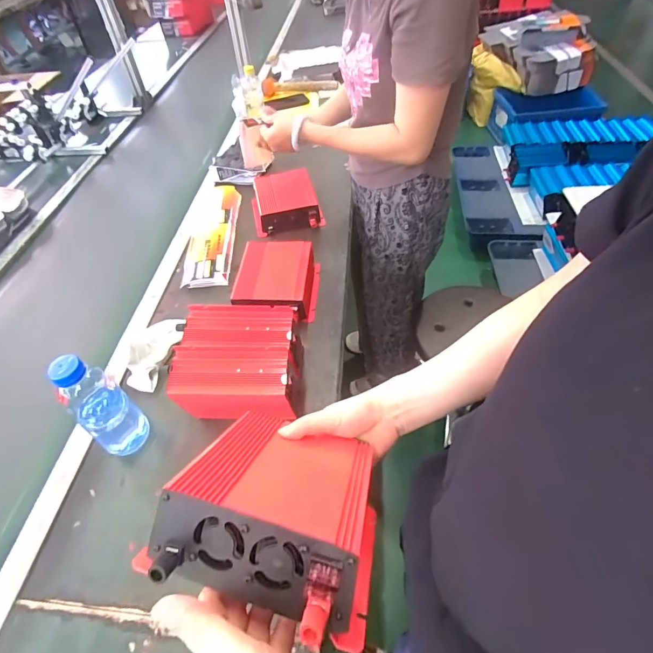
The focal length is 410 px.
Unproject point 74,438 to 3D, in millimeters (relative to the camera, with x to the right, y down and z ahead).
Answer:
(-411, 180, 672)

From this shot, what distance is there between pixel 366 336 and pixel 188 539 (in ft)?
3.184

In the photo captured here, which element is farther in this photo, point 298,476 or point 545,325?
point 298,476

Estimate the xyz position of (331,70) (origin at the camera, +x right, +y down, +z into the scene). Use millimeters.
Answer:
(16, -844, 1278)

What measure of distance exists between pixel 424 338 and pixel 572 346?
0.834m

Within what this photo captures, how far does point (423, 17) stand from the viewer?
1.747 feet

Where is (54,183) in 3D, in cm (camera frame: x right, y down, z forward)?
(-79.2, -41.7, 113.2)

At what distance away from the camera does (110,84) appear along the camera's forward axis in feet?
4.088

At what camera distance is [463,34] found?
0.581 m

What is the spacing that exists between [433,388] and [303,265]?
1.474 ft

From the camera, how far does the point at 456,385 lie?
1.444 feet

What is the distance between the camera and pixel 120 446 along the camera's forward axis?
630mm

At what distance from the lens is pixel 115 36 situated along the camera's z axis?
3.958 feet

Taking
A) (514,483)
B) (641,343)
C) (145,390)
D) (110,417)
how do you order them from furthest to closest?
1. (145,390)
2. (110,417)
3. (514,483)
4. (641,343)

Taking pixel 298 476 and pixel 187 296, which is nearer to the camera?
pixel 298 476

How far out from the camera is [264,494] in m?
0.381

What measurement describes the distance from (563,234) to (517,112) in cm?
104.1

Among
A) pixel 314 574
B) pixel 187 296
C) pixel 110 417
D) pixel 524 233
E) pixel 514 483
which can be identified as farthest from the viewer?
pixel 524 233

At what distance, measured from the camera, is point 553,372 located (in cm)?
24.2

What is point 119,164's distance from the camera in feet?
4.009

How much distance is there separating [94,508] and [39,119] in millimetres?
1305

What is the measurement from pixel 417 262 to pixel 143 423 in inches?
26.34

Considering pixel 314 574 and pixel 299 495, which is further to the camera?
pixel 299 495
